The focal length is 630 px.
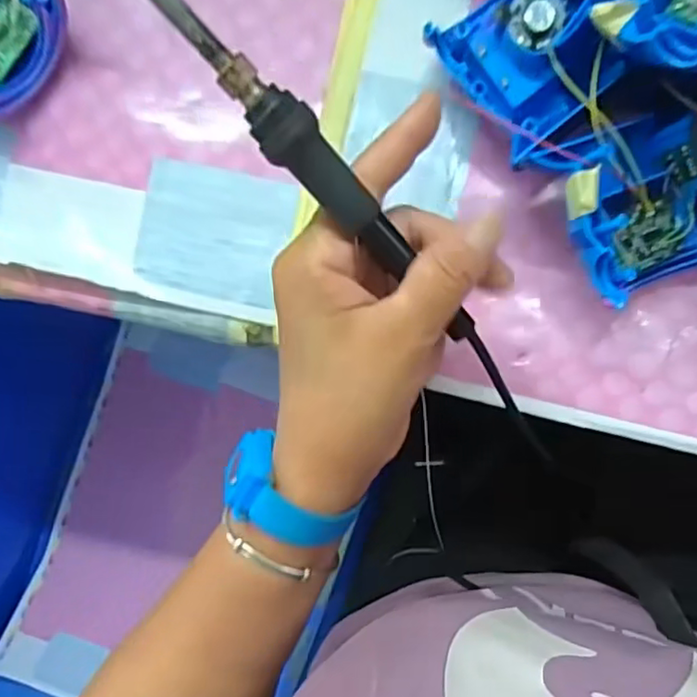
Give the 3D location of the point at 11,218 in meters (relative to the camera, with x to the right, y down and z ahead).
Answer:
(-0.183, -0.063, 0.392)

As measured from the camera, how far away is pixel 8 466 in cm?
84.0

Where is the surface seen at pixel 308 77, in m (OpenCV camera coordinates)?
(-0.016, -0.138, 0.377)

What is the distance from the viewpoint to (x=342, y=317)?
0.252 meters

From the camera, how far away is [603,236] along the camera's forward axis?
286mm

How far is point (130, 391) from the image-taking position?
929 millimetres

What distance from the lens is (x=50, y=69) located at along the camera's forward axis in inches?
15.61

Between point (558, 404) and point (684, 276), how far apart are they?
0.095m

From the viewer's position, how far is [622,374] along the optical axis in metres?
0.323

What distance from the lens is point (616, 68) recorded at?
0.311 metres

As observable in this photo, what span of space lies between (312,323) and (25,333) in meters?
0.667

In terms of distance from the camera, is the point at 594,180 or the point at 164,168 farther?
the point at 164,168

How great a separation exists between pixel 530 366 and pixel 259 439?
15.0cm

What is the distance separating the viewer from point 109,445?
92.2 cm

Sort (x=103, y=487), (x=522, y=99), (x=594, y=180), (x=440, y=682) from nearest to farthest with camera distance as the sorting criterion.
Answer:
(x=440, y=682), (x=594, y=180), (x=522, y=99), (x=103, y=487)

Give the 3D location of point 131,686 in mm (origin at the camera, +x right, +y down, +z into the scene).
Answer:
(-109, 176, 306)

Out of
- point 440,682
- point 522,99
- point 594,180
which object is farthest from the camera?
point 522,99

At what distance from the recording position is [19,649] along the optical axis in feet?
2.796

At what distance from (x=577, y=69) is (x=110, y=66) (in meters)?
0.253

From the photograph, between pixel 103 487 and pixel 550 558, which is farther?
pixel 103 487

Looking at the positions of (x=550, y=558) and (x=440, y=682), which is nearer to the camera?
(x=440, y=682)

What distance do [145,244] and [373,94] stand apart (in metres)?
0.150

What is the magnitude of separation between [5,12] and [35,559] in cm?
73.5
